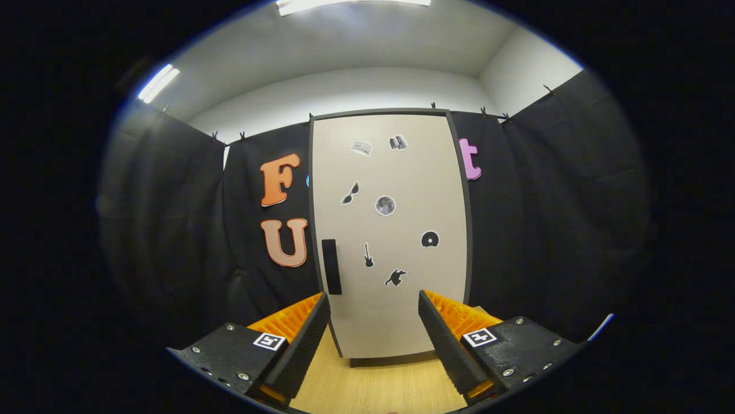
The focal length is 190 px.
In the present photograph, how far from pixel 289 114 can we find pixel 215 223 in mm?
1020

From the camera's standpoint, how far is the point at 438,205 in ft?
1.429

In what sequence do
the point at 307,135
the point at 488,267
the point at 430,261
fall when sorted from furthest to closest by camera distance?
the point at 307,135 > the point at 488,267 > the point at 430,261

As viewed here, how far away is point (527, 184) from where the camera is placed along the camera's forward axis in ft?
2.368

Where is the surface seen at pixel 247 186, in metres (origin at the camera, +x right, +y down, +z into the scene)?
(-0.814, -0.167, 1.101)

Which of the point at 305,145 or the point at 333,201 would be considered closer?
the point at 333,201

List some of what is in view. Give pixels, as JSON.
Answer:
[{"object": "closed shoe cabinet door", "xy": [398, 323]}, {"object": "light wood floor", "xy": [375, 391]}]

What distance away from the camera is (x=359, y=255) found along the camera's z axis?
0.446 m

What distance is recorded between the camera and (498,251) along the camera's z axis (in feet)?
2.808

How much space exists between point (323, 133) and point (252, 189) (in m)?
0.887

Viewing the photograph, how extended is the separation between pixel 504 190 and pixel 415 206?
2.527 feet

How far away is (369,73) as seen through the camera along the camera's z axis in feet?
3.757

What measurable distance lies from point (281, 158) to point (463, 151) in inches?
42.71

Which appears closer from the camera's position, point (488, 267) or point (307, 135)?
point (488, 267)

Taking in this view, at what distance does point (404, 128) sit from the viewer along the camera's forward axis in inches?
17.74

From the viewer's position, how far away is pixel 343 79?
116.6cm

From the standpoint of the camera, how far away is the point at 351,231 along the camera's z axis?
1.501 ft

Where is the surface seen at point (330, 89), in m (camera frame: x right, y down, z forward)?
(-0.291, -1.028, 1.168)
